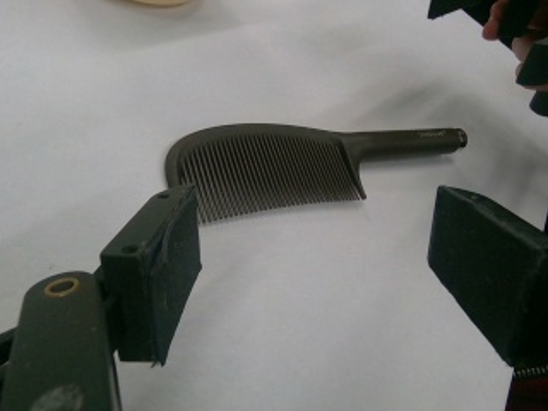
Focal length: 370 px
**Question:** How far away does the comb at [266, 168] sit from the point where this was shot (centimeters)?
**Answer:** roughly 19.3 centimeters

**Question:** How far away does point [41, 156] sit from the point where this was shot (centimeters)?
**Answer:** roughly 15.2 centimeters

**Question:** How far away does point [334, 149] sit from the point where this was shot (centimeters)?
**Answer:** roughly 21.7 centimeters

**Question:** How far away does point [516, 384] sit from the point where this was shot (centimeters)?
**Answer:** roughly 19.9 centimeters

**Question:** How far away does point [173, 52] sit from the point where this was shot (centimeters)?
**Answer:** roughly 21.9 centimeters

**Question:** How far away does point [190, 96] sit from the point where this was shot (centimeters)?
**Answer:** roughly 20.5 centimeters

